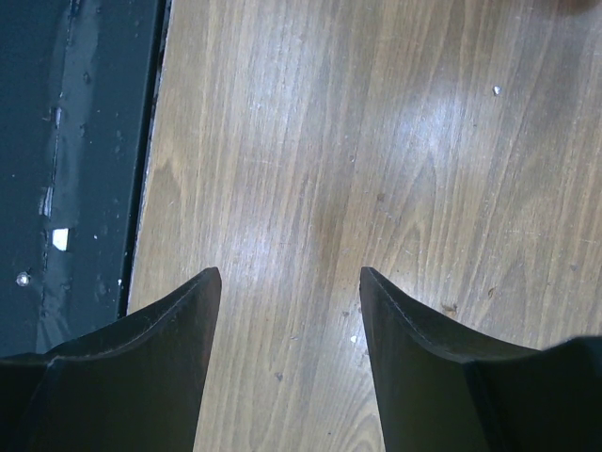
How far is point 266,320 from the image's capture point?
9.98 inches

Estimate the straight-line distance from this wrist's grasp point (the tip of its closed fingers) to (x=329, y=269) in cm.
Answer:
9.7

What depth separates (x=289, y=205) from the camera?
0.798ft

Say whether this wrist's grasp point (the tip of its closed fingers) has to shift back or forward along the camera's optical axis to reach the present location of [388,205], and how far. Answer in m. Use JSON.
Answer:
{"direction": "forward", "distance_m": 0.085}

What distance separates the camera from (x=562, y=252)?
0.726 ft

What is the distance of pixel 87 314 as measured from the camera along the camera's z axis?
0.275 m

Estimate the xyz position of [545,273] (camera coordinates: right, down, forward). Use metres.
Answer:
(0.148, 0.028, 0.224)

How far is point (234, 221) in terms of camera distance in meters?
0.250

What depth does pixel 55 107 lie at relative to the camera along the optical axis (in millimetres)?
260

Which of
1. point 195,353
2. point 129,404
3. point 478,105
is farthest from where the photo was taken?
point 478,105

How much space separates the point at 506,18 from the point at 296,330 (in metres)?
0.231

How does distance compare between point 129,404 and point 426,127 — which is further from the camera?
point 426,127

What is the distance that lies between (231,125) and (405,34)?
0.122m

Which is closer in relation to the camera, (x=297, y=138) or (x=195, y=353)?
(x=195, y=353)

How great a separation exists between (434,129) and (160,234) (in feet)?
0.638

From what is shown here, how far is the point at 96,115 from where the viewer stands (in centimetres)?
25.8

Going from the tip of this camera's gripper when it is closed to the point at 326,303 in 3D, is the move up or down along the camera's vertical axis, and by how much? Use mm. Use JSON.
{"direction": "down", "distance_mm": 31}

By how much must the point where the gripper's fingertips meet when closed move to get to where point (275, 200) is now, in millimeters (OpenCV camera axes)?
(-13, -38, 95)

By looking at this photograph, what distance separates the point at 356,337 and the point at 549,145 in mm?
167

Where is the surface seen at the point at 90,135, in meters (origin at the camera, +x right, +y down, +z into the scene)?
(-0.151, -0.066, 0.259)

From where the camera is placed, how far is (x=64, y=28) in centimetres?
25.4

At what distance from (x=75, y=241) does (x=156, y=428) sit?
0.231 metres

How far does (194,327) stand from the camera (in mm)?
113

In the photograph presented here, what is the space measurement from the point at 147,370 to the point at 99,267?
0.222 m

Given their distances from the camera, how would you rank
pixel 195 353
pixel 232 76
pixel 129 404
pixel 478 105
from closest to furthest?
pixel 129 404, pixel 195 353, pixel 478 105, pixel 232 76

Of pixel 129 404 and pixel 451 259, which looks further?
pixel 451 259

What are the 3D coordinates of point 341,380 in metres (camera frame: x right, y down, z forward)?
(0.026, 0.104, 0.250)
